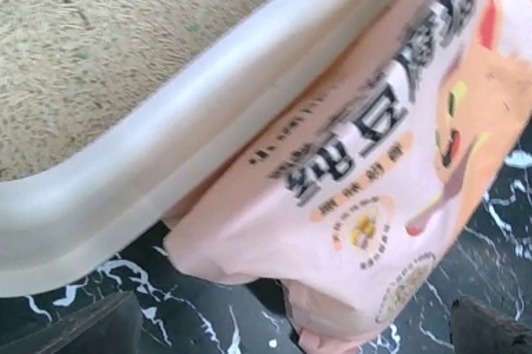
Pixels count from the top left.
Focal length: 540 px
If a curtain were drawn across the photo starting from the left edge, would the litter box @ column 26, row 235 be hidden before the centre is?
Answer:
yes
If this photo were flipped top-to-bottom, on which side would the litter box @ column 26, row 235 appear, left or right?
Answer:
left
